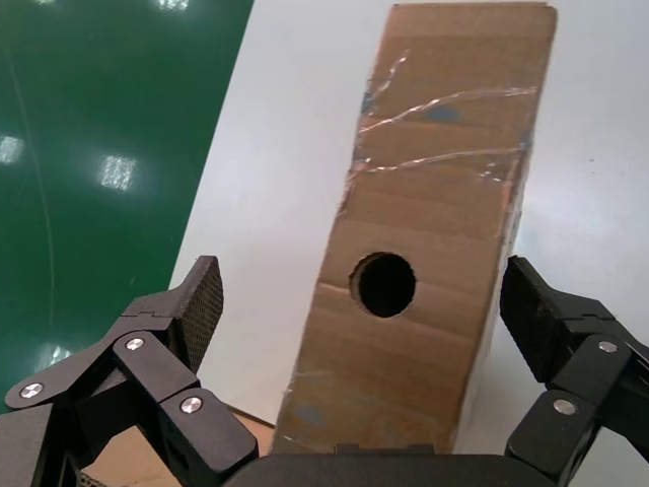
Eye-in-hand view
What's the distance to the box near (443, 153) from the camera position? Approximately 13.6 cm
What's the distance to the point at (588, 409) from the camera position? Approximately 8.2 cm
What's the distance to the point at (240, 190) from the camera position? Approximately 40.7 cm
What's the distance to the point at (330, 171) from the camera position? Approximately 37.7 cm
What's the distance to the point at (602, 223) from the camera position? Approximately 29.0 cm
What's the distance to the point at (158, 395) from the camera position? Approximately 8.9 cm
